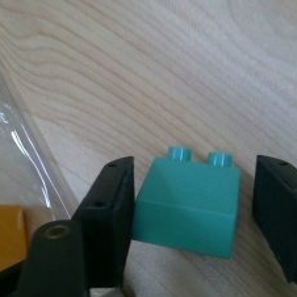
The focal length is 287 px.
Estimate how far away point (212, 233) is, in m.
0.080
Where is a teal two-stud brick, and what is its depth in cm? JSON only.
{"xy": [186, 210], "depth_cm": 8.7}
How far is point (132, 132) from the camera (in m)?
0.127
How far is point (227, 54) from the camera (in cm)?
12.4
